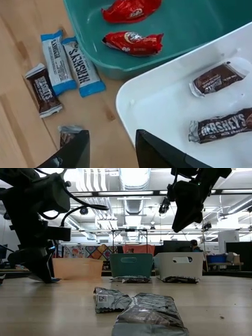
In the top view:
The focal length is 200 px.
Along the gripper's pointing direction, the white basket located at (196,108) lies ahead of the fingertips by 13.3 centimeters.
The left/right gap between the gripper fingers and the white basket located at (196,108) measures 11.0 centimeters to the right.
